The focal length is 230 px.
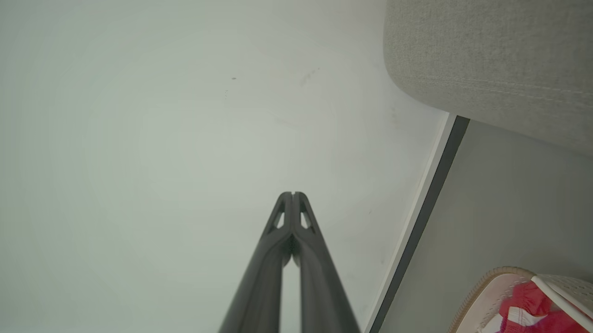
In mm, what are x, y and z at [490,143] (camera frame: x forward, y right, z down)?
(515, 461, -98)

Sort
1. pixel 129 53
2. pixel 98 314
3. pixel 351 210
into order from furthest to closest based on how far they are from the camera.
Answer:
pixel 98 314, pixel 351 210, pixel 129 53

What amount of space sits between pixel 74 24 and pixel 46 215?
52.7cm

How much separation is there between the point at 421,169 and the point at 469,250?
9.38 inches

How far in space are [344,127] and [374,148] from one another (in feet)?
0.33

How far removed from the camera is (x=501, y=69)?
0.17 metres

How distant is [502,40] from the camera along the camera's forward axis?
0.518 feet

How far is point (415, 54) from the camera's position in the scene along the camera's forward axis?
0.882 ft

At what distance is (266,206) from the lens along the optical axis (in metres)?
0.64

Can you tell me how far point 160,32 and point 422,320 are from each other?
105.0 cm

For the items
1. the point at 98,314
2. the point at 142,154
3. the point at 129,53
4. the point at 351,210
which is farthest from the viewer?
the point at 98,314

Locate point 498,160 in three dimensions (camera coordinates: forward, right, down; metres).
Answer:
(0.496, 0.462, -0.054)

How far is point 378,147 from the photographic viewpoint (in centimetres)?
58.6

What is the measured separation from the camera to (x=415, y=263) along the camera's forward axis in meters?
0.76

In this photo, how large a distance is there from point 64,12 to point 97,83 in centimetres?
14.2

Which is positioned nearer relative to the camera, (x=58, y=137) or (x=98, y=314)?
(x=58, y=137)

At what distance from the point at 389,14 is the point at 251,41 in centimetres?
27.8

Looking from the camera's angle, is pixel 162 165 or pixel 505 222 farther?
pixel 162 165

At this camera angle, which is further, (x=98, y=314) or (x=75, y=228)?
(x=98, y=314)

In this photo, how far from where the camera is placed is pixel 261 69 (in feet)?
1.62

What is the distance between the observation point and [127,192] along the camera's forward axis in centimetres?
59.9

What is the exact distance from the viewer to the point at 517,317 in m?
0.31

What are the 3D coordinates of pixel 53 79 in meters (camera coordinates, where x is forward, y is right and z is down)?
(0.467, -0.537, -0.233)
